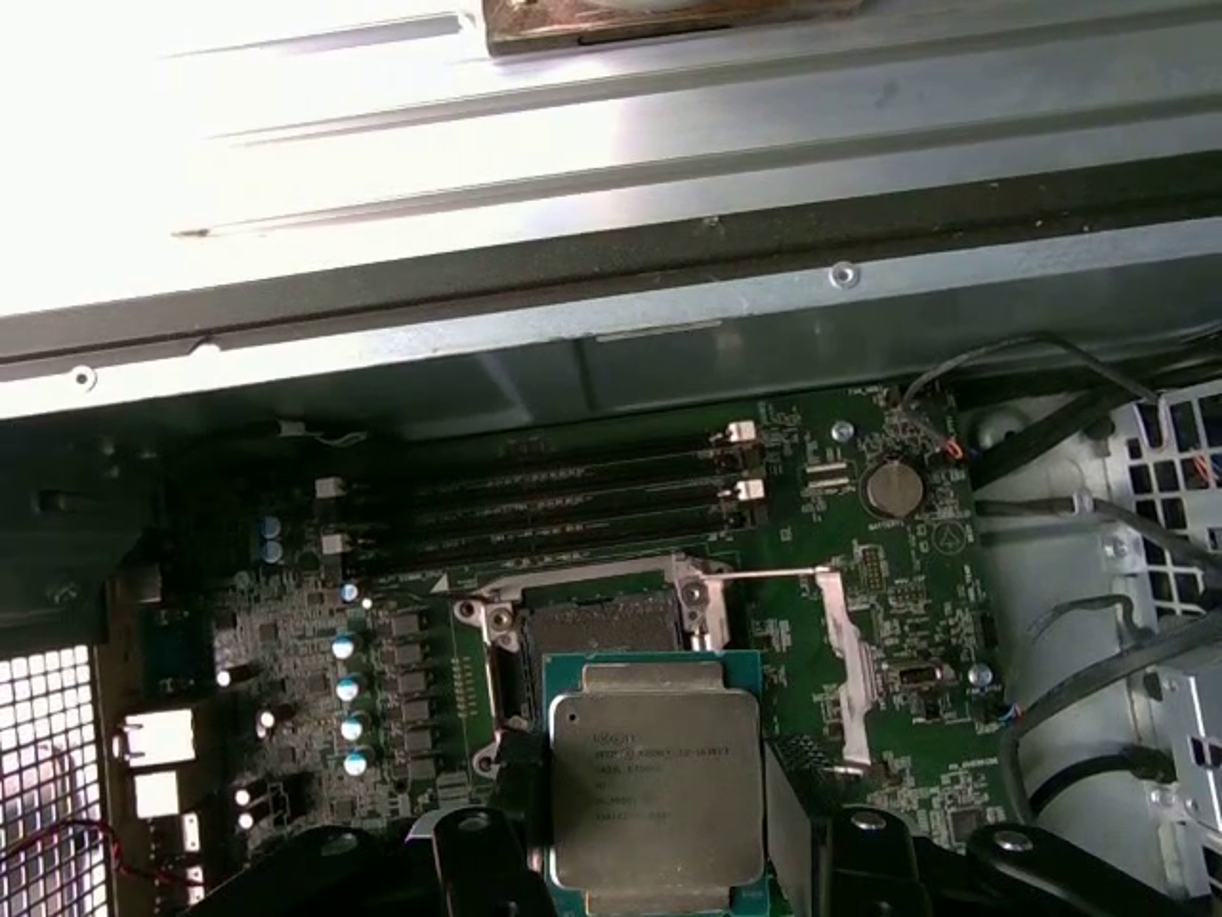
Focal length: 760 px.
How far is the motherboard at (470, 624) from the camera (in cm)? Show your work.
Physical size ≈ 30.4 cm
Opposite edges: (144, 631), (989, 615)
Size in the image = √((989 − 144)² + (631 − 615)²) = 845 px
Distance from the camera = focal length × physical size / size in the image = 760 × 30.4 / 845 = 27.3 cm
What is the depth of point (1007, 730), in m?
0.256
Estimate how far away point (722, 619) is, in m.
0.265
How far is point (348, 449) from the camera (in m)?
0.278
